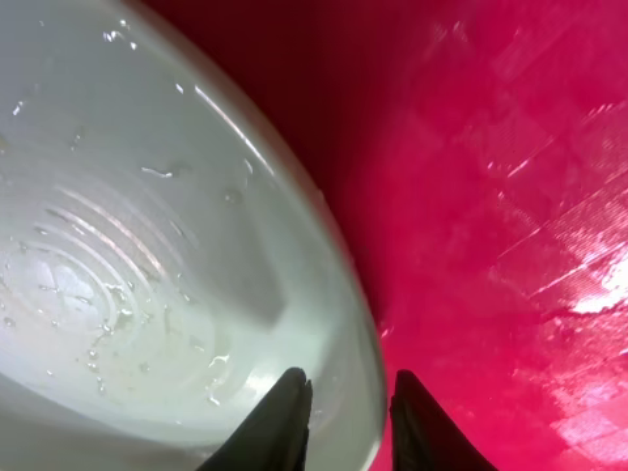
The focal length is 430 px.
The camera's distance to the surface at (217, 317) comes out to eleven centimetres.
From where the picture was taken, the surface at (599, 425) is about ten centimetres away.
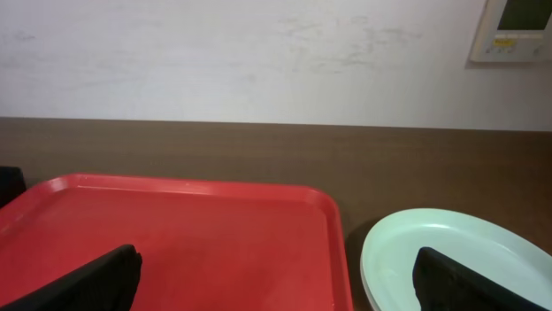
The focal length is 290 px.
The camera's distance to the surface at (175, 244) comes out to thirty-two centimetres.
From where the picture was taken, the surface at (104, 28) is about fifty-five centimetres away.
